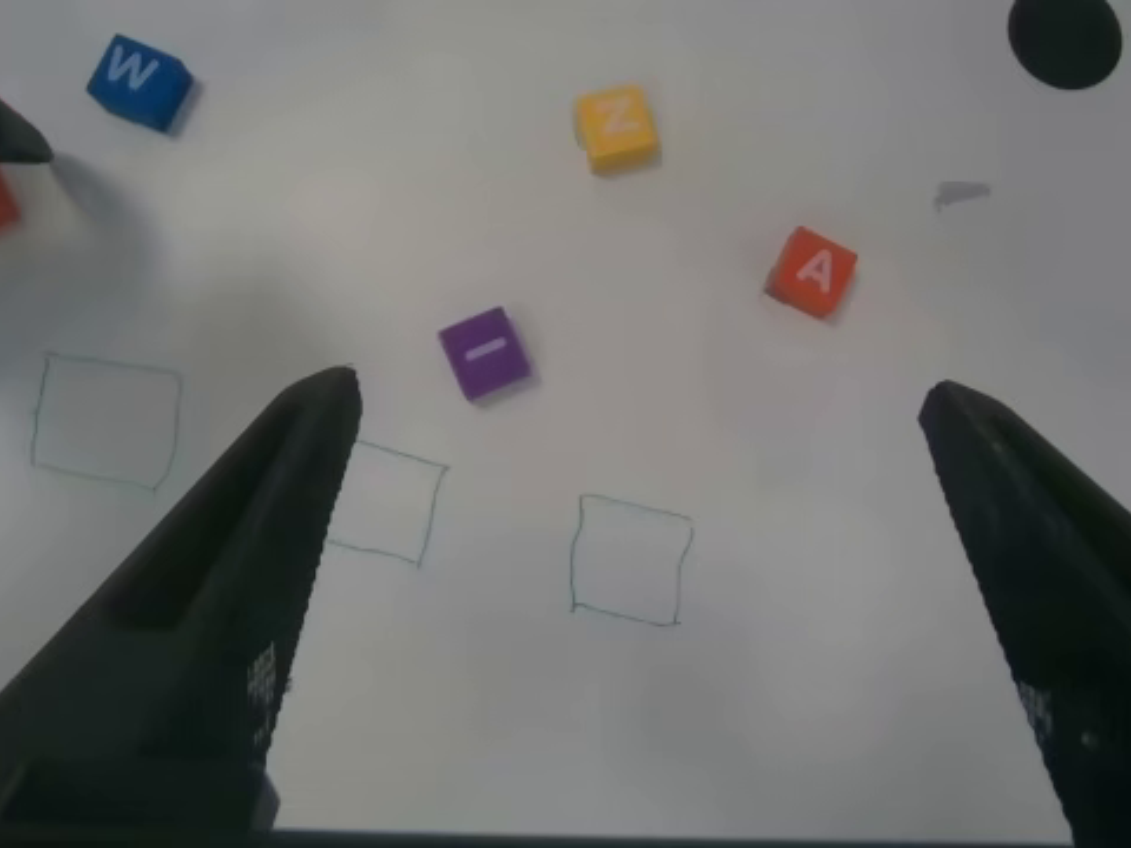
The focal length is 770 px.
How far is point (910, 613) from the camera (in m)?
0.337
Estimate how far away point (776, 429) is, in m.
0.342
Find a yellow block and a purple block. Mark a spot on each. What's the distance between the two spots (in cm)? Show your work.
Yellow block: at (616, 126), depth ≈ 33.7 cm
Purple block: at (481, 354), depth ≈ 32.0 cm
Offset in the image plane ≈ 11.7 cm
Depth offset = 33.7 − 32.0 = 1.7 cm
Distance = √(offset in the image plane² + depth offset²) = √(11.7² + 1.7²) = 11.8 cm
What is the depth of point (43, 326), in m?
0.322
